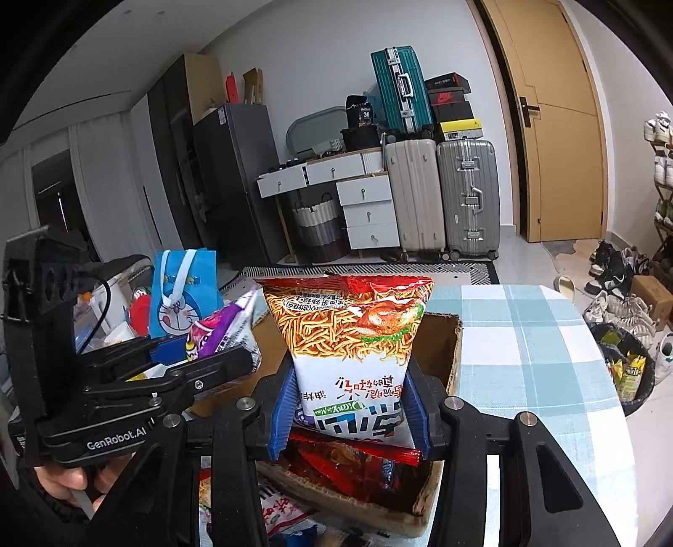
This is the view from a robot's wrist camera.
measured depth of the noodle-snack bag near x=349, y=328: 104 millimetres
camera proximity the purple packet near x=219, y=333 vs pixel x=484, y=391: the purple packet near x=219, y=333
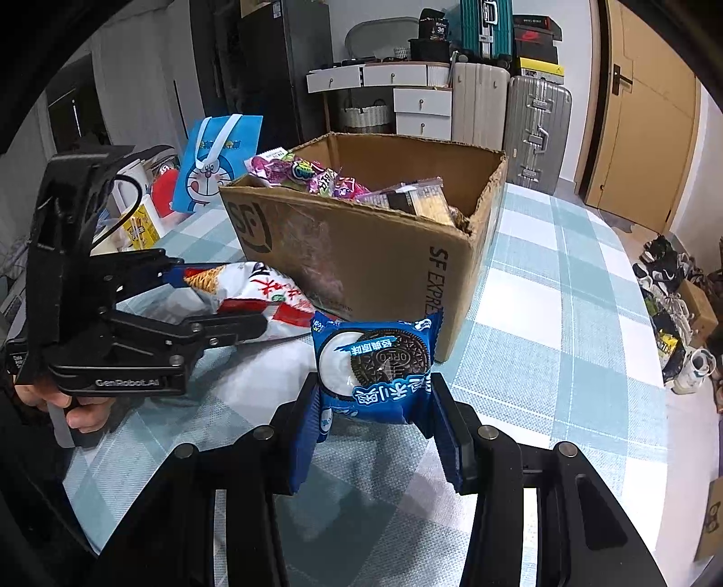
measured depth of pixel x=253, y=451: 64 millimetres
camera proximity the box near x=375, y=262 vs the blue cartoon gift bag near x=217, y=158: the box
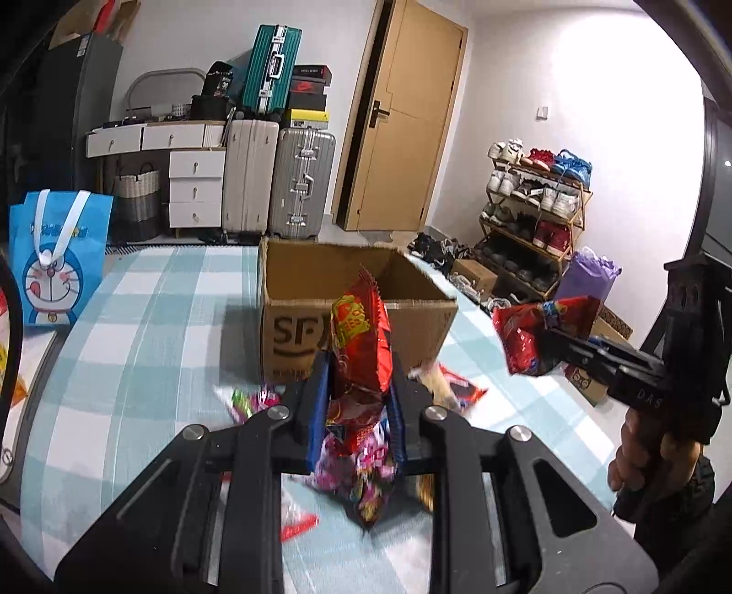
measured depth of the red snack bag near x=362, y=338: 103 millimetres
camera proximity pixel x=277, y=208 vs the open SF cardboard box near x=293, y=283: the open SF cardboard box near x=293, y=283
